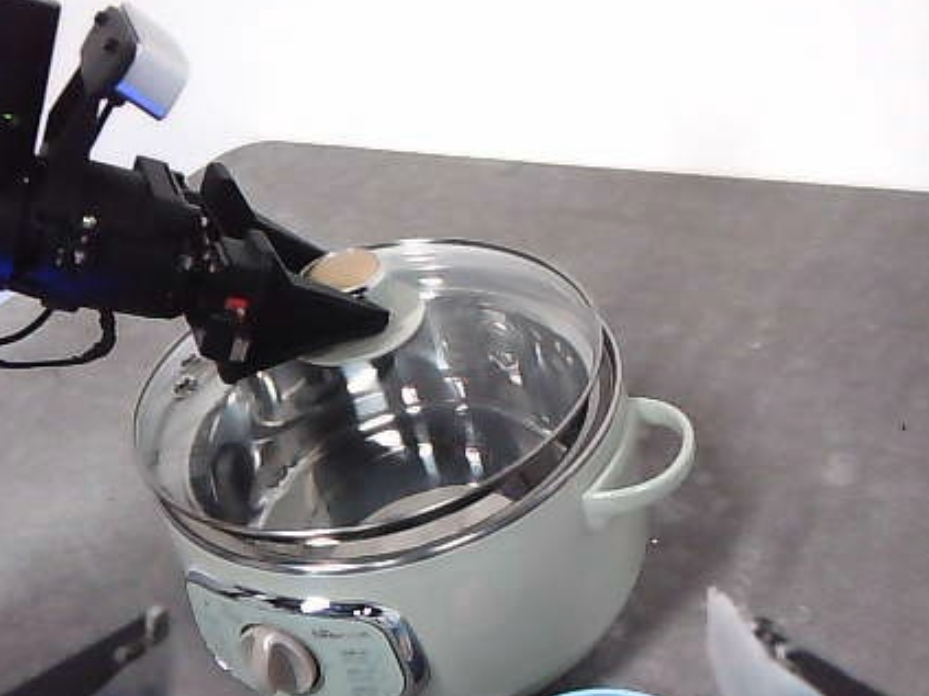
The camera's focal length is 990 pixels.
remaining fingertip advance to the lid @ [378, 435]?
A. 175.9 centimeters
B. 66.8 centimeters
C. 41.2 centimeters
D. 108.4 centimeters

C

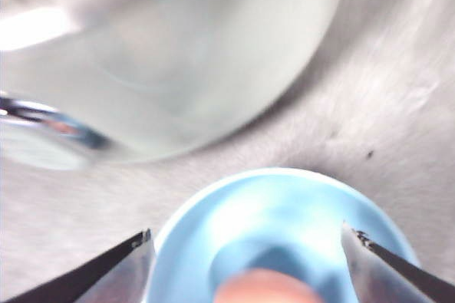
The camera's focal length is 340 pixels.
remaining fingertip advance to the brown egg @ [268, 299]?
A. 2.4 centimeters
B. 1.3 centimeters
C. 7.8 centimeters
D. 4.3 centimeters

B

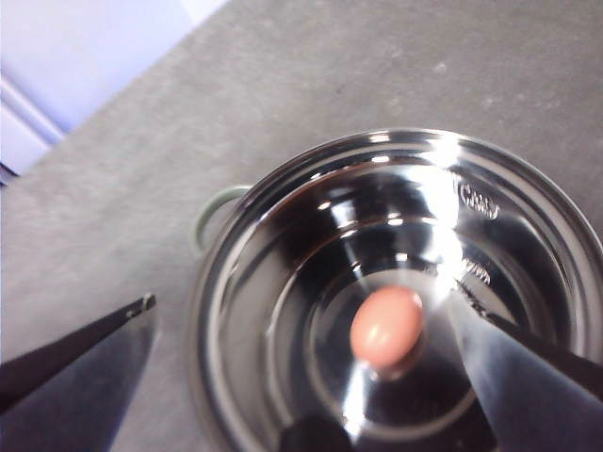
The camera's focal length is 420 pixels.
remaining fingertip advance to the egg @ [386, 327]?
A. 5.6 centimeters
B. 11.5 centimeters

B

